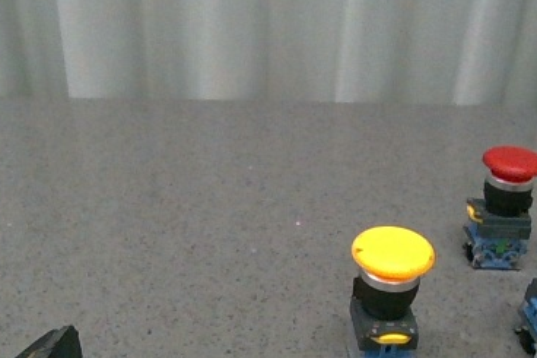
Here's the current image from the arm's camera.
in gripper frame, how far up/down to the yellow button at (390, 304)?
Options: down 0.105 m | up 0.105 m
down 0.105 m
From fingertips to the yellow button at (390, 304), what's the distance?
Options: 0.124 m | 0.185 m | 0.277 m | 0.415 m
0.185 m
